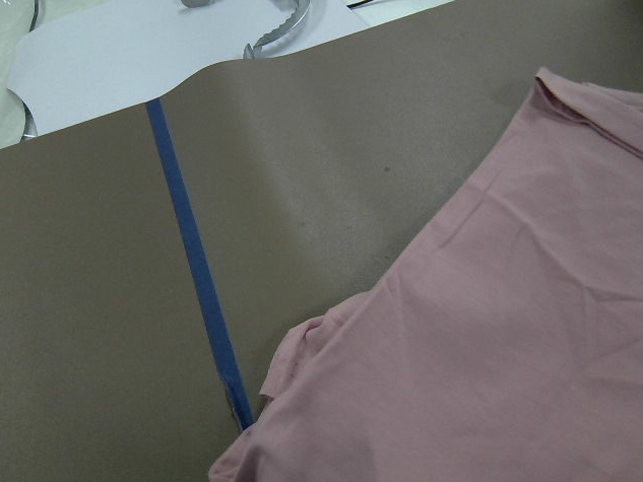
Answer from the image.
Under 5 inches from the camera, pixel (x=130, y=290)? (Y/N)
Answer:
N.
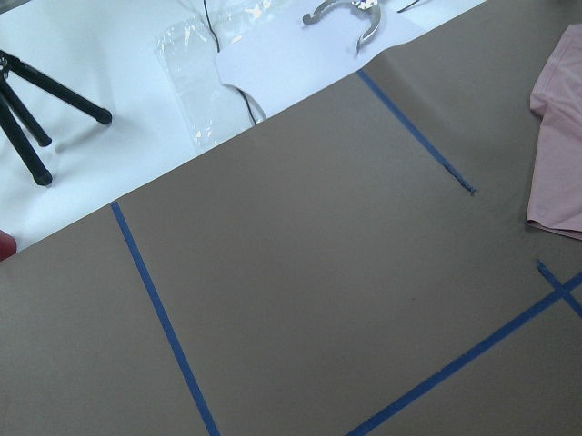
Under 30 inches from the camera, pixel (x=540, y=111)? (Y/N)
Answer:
Y.
